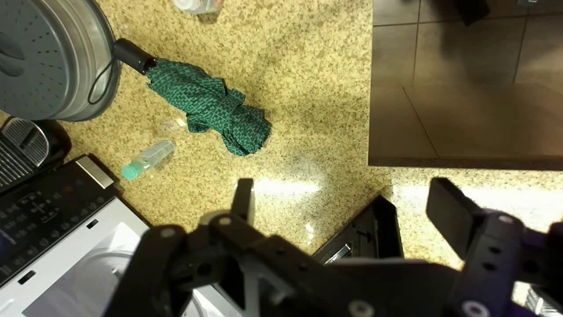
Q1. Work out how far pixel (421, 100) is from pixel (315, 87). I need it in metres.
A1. About 0.661 m

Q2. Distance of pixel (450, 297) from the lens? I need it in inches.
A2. About 3.0 in

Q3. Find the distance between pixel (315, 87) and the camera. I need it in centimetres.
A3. About 49.8 cm

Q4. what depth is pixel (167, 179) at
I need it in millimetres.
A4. About 633 mm

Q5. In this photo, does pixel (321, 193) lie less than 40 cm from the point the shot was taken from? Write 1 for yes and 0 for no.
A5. 0

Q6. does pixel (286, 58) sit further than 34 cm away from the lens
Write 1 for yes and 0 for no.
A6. 1

